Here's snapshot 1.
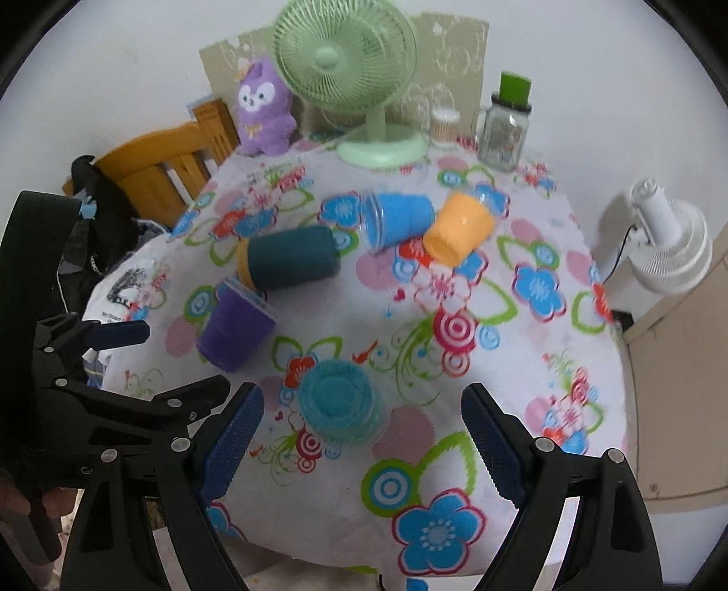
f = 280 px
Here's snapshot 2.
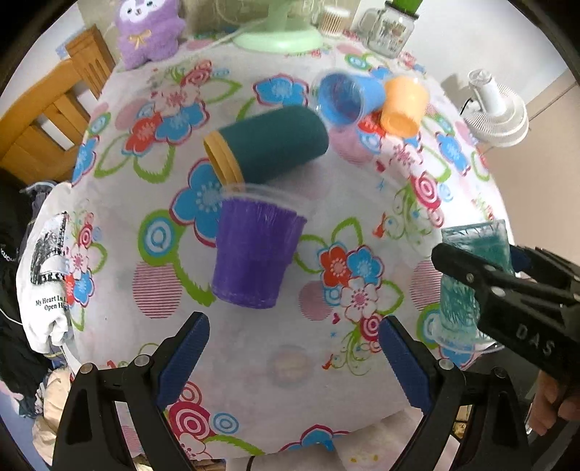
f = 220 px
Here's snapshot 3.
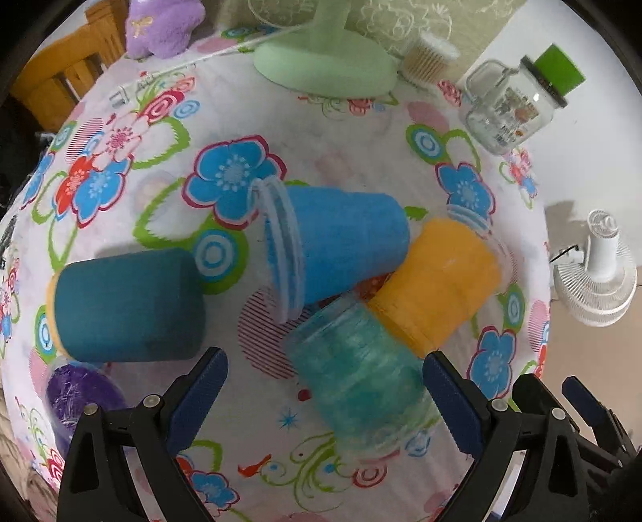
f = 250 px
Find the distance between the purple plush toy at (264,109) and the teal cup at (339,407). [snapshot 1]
Approximately 0.546 m.
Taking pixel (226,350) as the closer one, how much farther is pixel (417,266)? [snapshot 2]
Approximately 0.039 m.
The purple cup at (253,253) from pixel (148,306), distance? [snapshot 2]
Approximately 0.132 m.
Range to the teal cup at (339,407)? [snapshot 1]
Approximately 0.181 m.
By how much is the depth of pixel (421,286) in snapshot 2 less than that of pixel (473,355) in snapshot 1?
0.048 m.
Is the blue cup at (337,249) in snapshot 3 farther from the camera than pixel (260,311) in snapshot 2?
No.
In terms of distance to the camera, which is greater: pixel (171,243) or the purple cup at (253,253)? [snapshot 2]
Pixel (171,243).
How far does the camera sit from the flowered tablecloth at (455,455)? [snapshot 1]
Approximately 0.224 m.
